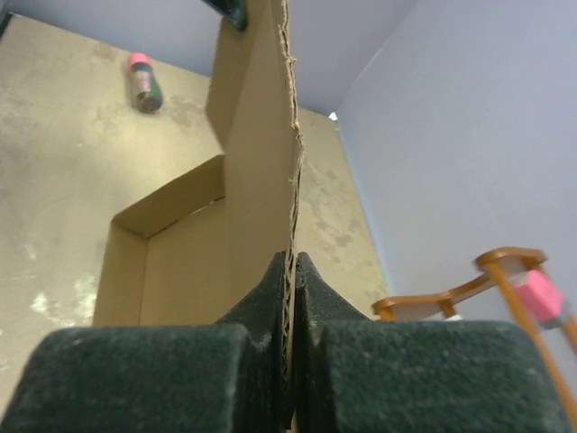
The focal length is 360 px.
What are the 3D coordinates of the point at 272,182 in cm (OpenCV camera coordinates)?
(-1.2, -2.1, 19.1)

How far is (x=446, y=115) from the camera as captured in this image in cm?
66.5

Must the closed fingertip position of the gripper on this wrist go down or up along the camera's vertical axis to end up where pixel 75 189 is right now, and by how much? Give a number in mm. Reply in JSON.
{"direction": "up", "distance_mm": 61}

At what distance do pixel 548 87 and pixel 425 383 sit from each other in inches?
25.23

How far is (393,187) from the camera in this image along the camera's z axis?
2.475ft

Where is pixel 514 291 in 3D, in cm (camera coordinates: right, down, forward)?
(22.5, 7.2, 35.8)

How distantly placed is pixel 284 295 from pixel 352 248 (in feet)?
2.077

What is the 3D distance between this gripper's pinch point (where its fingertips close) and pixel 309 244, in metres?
0.521

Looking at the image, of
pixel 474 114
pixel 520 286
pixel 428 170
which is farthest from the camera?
pixel 428 170

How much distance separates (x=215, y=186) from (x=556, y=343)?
1.343 ft

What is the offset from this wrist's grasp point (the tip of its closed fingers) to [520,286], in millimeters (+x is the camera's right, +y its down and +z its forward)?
(236, 52, 213)

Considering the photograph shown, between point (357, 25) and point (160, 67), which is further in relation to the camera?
point (357, 25)

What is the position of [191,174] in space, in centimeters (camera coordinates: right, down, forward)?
(-12.3, -5.6, 42.2)

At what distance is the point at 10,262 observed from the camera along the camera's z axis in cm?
42.0

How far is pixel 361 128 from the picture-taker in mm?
882

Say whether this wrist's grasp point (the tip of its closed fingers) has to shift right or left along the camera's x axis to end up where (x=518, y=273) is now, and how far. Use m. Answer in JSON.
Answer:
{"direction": "right", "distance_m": 0.244}

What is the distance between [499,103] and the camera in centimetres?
57.5

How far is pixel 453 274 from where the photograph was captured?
600mm

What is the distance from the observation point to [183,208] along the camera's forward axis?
44.8 centimetres

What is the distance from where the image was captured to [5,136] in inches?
19.78

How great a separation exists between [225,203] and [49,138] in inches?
13.76

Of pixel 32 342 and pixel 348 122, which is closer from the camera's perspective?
pixel 32 342

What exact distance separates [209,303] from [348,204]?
48.8cm

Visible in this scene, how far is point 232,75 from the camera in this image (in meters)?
0.331

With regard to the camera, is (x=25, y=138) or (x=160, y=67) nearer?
(x=25, y=138)

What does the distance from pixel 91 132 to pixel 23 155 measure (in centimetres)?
10.6

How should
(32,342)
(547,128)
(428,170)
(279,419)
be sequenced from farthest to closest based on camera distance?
(428,170) > (547,128) > (32,342) > (279,419)
